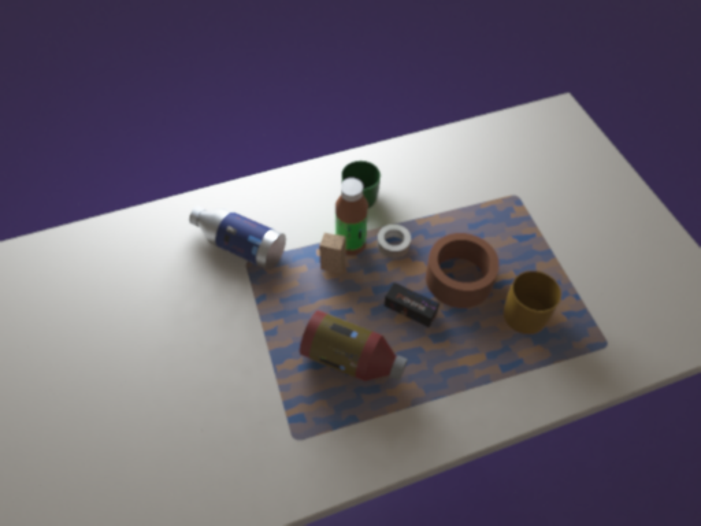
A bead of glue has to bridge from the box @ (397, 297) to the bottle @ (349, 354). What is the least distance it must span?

about 63 mm

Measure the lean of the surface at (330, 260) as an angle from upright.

about 0 deg

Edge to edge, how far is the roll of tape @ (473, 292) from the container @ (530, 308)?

about 25 mm

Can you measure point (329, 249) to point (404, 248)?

about 122 mm

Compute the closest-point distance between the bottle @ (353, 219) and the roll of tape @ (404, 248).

about 17 mm

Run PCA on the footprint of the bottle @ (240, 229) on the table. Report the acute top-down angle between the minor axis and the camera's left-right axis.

about 63 deg

